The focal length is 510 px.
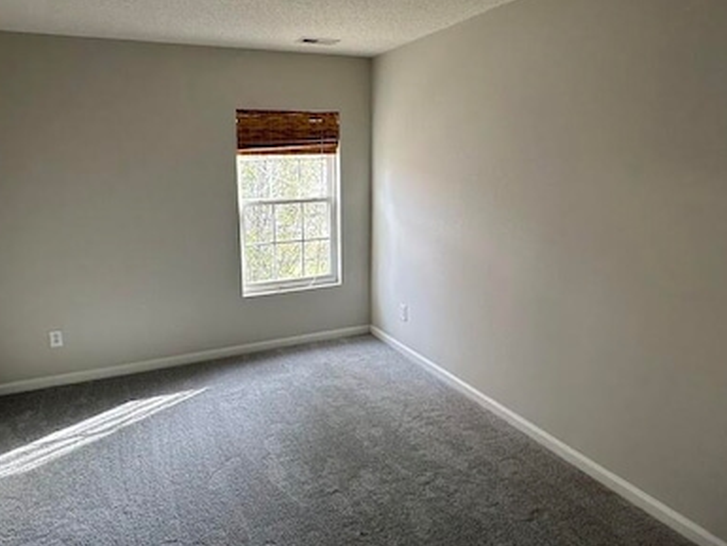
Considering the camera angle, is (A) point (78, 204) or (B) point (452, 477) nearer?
(B) point (452, 477)

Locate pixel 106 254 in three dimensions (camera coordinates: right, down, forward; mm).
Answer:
(-1803, -138, 3358)

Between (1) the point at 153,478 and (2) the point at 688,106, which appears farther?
(1) the point at 153,478

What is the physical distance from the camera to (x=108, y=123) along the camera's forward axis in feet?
10.4

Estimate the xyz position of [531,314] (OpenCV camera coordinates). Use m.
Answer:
(0.89, 0.21, 2.89)

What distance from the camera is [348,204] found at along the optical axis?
4198mm

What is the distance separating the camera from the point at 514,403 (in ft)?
10.2

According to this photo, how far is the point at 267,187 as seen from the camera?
3.91 m

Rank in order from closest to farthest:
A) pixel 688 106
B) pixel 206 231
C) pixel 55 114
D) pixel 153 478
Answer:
pixel 688 106, pixel 153 478, pixel 55 114, pixel 206 231

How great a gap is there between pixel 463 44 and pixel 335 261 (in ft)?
6.51

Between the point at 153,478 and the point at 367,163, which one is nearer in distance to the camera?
the point at 153,478

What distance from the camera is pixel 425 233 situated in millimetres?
3664

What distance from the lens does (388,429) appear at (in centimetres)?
302

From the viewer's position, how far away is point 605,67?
2313 millimetres

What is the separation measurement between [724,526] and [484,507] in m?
0.87

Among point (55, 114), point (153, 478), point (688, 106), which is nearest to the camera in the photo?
point (688, 106)

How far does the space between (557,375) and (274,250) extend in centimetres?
225

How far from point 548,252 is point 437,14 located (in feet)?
4.85

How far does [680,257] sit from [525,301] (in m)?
0.86

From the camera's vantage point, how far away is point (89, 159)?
10.4 feet

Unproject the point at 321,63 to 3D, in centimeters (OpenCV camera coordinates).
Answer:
(-34, -165, 382)

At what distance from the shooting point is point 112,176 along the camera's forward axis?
3.26 metres

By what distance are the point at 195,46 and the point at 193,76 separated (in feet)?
0.69
